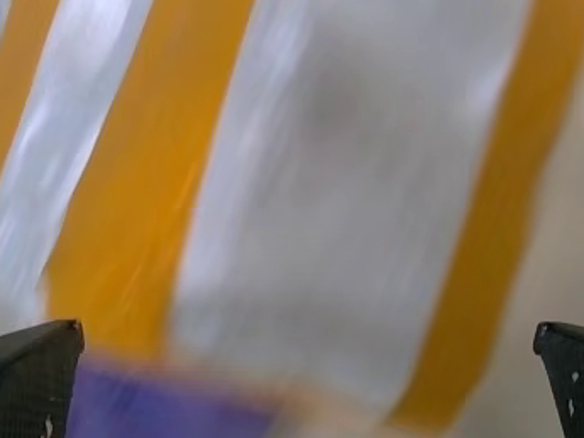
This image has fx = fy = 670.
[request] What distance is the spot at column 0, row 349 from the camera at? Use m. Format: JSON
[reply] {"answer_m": 0.077}
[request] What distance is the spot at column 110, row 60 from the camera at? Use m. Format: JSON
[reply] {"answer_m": 0.152}
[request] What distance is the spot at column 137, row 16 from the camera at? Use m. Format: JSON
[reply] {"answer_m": 0.149}
